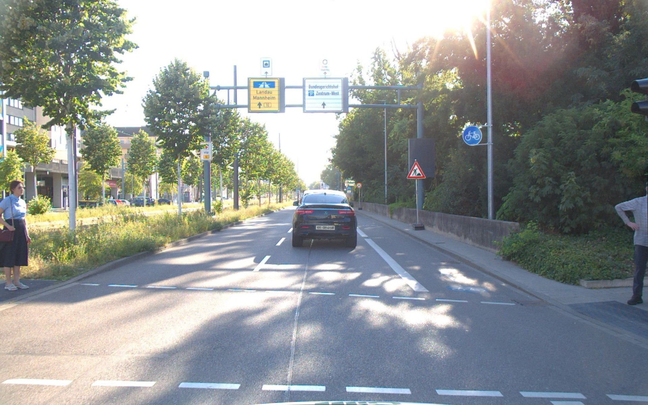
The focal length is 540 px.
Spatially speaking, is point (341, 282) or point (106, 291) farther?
point (341, 282)

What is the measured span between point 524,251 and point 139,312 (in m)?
8.41

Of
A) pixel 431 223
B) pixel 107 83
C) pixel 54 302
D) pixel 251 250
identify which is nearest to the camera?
pixel 54 302

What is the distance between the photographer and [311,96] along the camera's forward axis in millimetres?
27694

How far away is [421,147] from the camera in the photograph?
27930mm

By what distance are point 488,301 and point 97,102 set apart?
10.4 meters

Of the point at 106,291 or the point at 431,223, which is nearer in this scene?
the point at 106,291

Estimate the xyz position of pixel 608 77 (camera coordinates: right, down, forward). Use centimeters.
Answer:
(816, -339, 1595)

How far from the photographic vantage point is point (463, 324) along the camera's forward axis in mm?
6923

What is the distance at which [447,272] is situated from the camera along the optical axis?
11825 mm

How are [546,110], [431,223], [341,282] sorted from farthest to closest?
[431,223] > [546,110] > [341,282]

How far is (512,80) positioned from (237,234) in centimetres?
1188

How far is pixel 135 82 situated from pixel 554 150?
34.3 feet

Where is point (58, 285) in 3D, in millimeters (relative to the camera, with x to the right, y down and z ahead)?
(-4655, 1405, 9358)

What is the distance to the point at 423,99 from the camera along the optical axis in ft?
84.7

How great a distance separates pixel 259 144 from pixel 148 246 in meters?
29.6

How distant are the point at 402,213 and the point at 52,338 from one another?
26.1m

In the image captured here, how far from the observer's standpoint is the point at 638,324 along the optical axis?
7056 millimetres

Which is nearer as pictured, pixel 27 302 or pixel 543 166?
pixel 27 302

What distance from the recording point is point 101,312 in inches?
289

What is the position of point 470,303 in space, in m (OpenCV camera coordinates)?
(2.20, 1.54, 8.49)

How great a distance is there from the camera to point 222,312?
7430mm

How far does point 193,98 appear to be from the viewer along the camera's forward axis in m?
22.0
